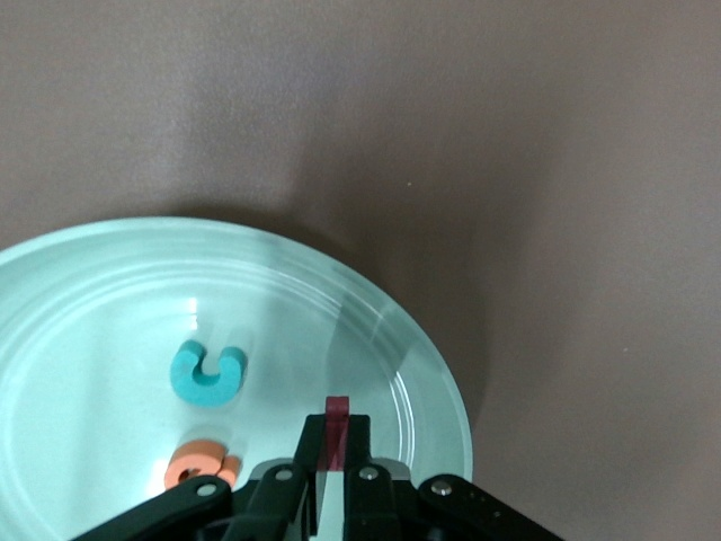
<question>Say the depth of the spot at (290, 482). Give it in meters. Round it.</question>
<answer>around 0.11 meters</answer>
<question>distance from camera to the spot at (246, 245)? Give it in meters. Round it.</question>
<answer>around 0.13 meters</answer>
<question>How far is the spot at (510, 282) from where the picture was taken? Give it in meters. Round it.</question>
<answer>around 0.17 meters</answer>
